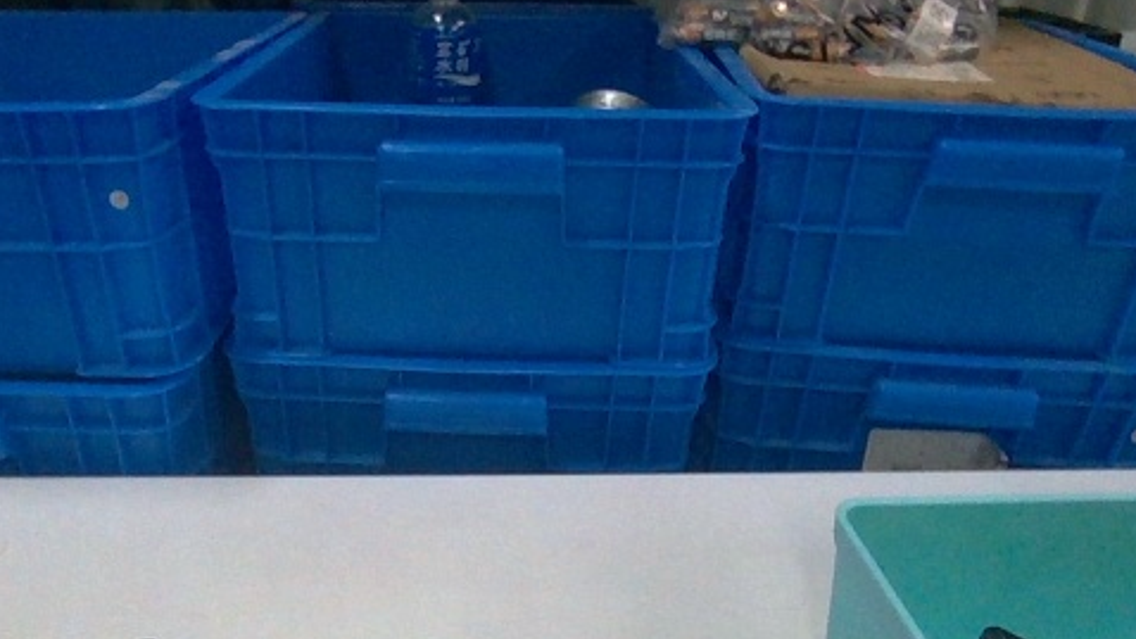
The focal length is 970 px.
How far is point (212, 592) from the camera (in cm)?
49.4
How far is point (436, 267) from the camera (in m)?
0.58
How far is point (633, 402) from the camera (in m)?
0.62
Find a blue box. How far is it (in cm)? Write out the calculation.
Location: (526, 224)
Endpoints: (224, 186), (726, 186)
Size in the image = 726 - 224 = 502 px
Physical size ≈ 28.8 cm
Distance = focal length × physical size / size in the image = 970 × 28.8 / 502 = 55.6 cm
